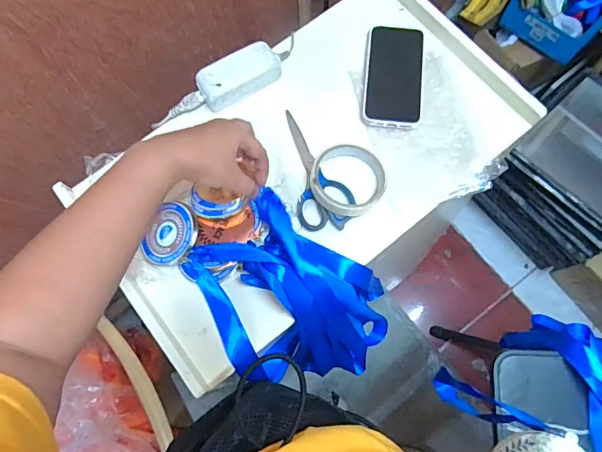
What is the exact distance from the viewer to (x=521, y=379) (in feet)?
1.941

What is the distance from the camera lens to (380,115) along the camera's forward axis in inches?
22.19

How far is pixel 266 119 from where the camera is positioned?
0.575 meters

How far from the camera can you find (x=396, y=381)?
4.042 feet

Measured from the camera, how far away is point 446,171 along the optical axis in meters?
0.535

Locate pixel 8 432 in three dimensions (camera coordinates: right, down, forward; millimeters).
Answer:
(-151, 106, 231)

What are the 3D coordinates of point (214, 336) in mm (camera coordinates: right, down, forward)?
(-97, 123, 499)

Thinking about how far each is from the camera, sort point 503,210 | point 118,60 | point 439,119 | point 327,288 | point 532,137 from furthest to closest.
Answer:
point 532,137 → point 503,210 → point 118,60 → point 439,119 → point 327,288

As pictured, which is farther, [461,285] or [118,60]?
[461,285]

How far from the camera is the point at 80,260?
34.6cm

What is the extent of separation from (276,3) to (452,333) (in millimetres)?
971

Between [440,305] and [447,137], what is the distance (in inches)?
34.07

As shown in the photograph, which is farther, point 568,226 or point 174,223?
point 568,226

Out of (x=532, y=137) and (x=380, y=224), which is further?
(x=532, y=137)

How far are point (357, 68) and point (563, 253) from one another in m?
0.867

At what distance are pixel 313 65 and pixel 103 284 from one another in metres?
0.394

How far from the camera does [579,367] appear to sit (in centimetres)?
58.1

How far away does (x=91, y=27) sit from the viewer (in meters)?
0.591

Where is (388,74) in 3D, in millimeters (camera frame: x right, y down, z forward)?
(113, -196, 579)

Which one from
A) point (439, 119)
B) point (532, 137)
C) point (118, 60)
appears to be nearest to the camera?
point (439, 119)

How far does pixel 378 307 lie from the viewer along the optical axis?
1297 mm

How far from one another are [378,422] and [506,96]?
94.4cm

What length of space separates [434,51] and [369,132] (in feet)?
0.492
